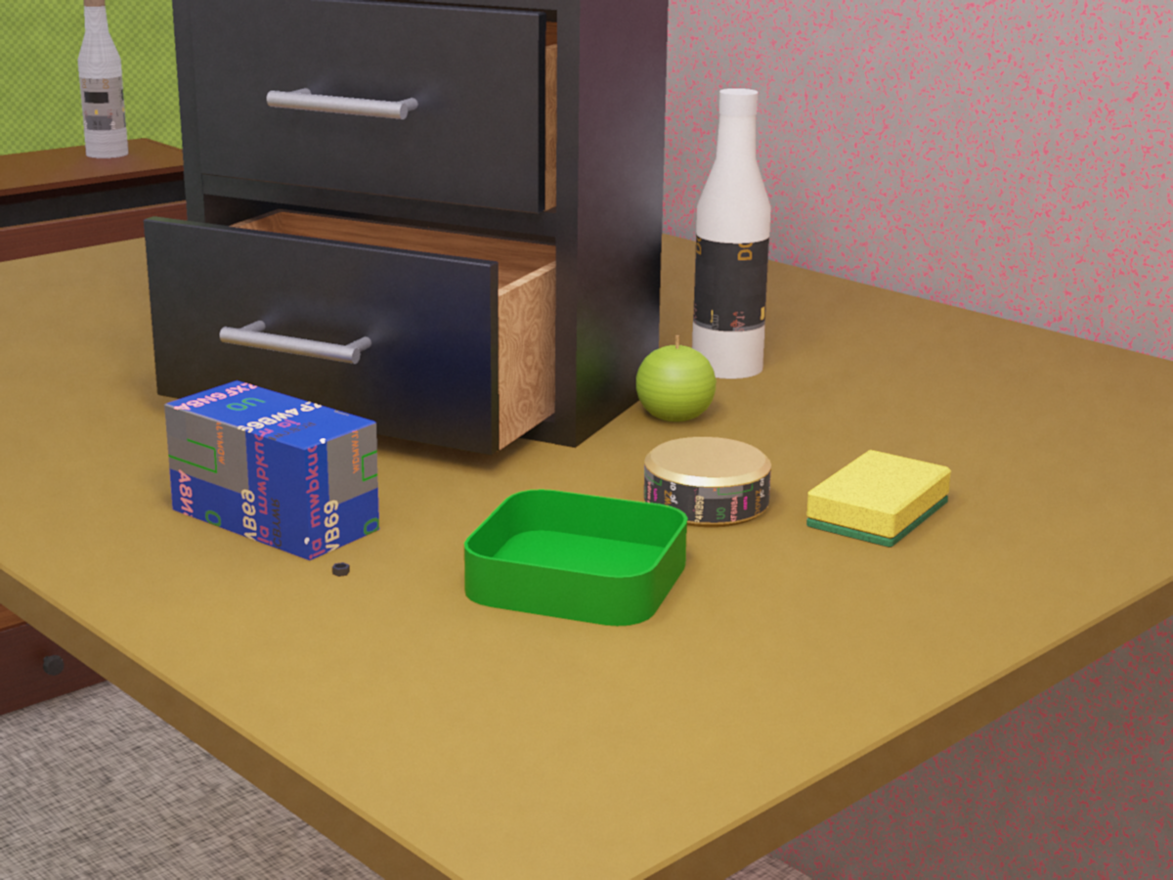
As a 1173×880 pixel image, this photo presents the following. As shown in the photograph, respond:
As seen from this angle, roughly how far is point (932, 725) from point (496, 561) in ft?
0.874

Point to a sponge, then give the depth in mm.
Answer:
(878, 498), 1110 mm

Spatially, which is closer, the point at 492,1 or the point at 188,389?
the point at 492,1

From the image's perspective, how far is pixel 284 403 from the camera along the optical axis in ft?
3.672

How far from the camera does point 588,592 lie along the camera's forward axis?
3.236 ft

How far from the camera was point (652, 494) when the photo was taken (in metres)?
1.138

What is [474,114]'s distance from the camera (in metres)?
1.197

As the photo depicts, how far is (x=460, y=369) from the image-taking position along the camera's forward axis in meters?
1.182

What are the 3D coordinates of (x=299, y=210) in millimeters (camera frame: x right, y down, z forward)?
(-244, -195, 1457)

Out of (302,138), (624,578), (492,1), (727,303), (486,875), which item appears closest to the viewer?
(486,875)

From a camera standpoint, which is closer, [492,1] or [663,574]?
[663,574]

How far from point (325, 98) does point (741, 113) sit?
0.343m

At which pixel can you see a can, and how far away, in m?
[709, 480], 1.113 m

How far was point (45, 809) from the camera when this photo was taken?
82.75 inches

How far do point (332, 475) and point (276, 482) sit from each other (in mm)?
36

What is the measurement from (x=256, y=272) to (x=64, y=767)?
1186 mm

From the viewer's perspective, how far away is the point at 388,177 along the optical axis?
1243 millimetres

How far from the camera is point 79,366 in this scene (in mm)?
1429

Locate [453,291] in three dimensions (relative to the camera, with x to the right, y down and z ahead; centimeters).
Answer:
(-9.1, -10.1, 116.5)
